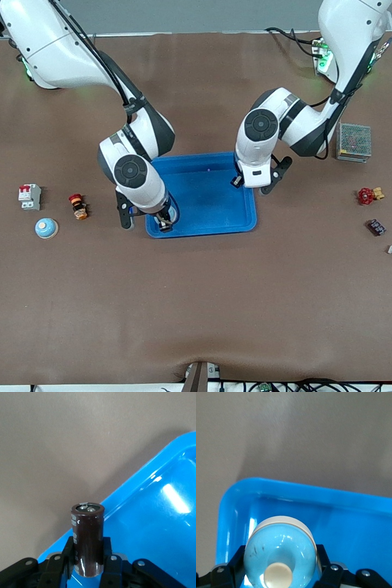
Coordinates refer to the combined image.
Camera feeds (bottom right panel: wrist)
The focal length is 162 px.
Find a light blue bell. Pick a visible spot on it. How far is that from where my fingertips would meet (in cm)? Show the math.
Where the fingertips would meet: at (281, 551), depth ≈ 16.4 cm
Light blue bell: at (278, 552), depth ≈ 11.4 cm
Forward = object depth - fingertip depth = 11.4 - 16.4 = -5.0 cm
Right of the fingertips ≈ 0.1 cm
Down from the fingertips ≈ -1.7 cm
Total distance = √(forward² + right² + down²) = √((-5.0)² + 0.1² + (-1.7)²) = 5.3 cm
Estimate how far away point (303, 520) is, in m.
0.18
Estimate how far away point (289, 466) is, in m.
0.17
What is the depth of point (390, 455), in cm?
17.4
